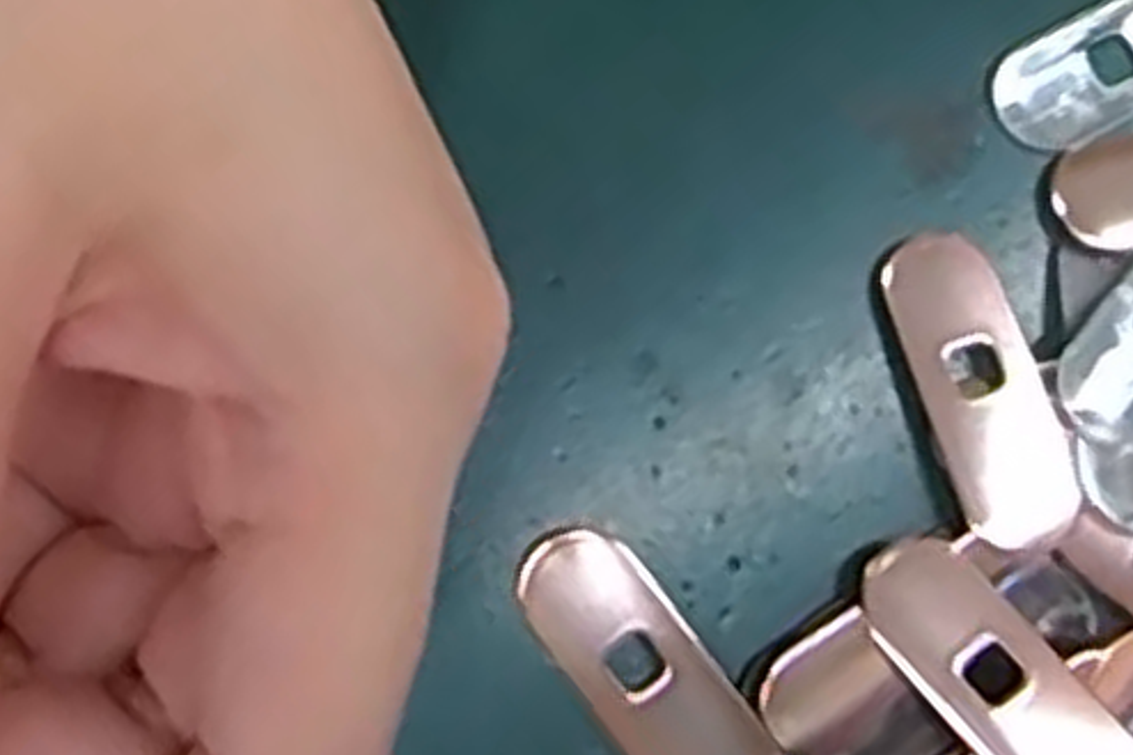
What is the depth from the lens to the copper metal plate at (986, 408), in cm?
24.3
